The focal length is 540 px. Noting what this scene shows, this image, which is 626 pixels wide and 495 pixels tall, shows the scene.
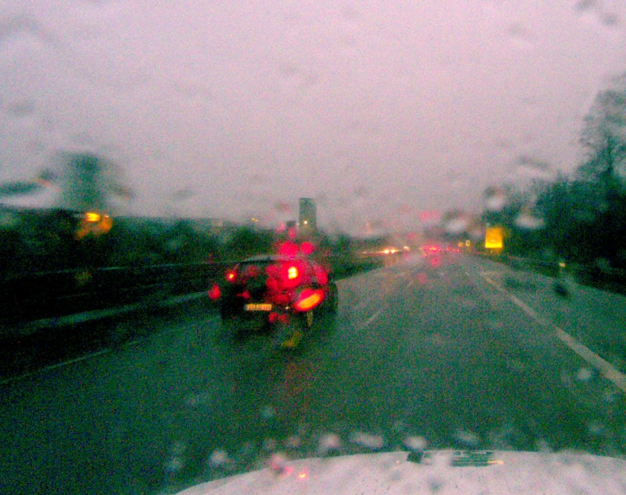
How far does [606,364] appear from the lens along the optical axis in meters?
6.23

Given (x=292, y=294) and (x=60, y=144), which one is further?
(x=60, y=144)

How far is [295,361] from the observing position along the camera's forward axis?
24.7 feet

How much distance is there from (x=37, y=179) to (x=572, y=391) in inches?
398

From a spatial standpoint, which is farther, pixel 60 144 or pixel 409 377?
pixel 60 144

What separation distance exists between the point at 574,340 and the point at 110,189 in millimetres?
8884

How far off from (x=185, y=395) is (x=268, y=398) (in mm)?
957

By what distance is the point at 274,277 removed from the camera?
9.13 metres

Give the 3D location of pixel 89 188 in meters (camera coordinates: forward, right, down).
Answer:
(11.42, -3.96, -1.09)

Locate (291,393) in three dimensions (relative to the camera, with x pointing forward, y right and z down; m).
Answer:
(6.05, -0.17, 1.55)

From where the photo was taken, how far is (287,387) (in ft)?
20.7

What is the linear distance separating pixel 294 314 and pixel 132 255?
3974mm

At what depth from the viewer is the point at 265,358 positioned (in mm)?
9087

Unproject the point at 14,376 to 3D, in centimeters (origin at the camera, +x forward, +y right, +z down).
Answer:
(780, -352, 158)

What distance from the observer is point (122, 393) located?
629cm

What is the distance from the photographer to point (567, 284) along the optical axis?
27086mm

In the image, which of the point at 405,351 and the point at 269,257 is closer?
the point at 405,351

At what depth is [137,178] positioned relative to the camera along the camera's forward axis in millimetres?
11501

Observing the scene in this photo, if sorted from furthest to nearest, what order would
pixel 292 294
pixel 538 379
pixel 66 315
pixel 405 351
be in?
pixel 66 315 > pixel 292 294 > pixel 405 351 > pixel 538 379

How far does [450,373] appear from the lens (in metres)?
6.40

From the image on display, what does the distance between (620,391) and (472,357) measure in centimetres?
225

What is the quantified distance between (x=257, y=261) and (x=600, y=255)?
3424cm

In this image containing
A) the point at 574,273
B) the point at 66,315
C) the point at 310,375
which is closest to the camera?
the point at 310,375
